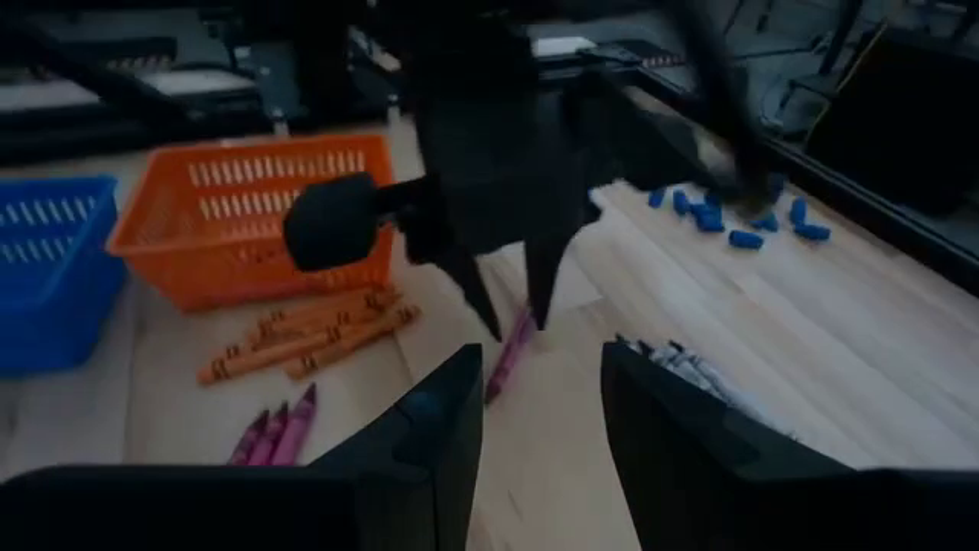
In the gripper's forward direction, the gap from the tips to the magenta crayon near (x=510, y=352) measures 15.3 centimetres.
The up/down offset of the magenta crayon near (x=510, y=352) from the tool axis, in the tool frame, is 8.3 centimetres down.
